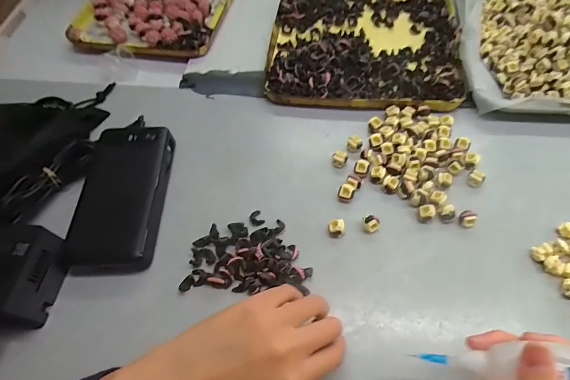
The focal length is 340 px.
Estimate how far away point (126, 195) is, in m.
0.320
